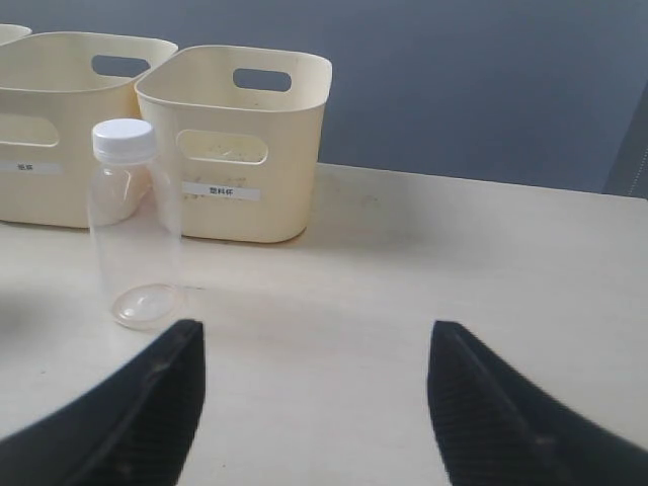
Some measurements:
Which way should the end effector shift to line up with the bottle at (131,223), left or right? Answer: left
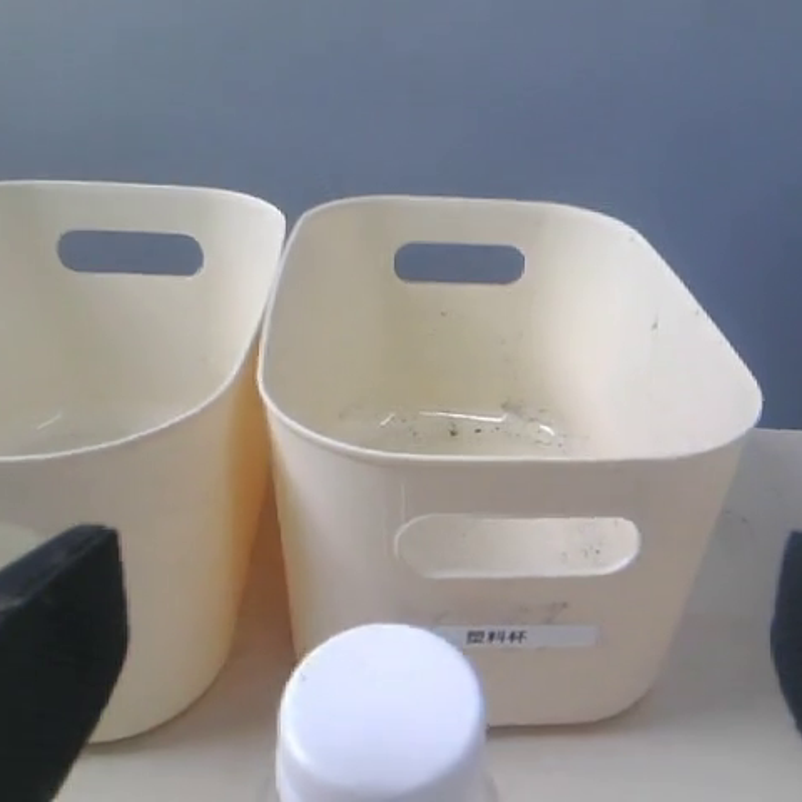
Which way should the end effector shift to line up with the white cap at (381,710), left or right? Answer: left
